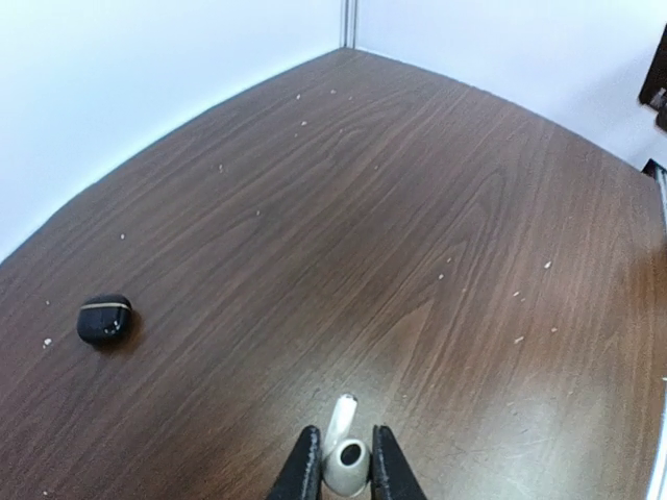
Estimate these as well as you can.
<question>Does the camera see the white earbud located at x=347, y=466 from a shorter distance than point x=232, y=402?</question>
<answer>Yep</answer>
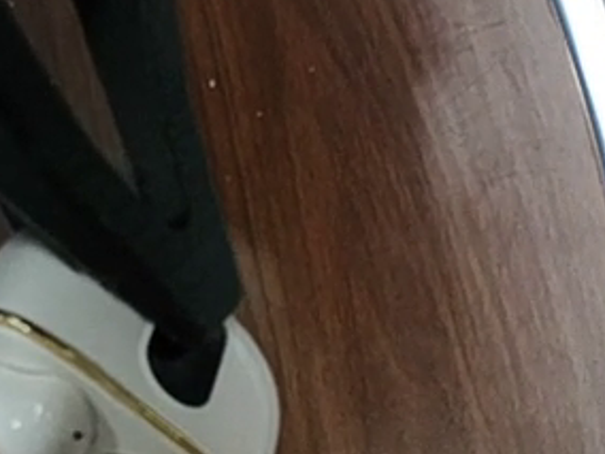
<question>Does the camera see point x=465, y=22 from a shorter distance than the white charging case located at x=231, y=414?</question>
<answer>Nope</answer>
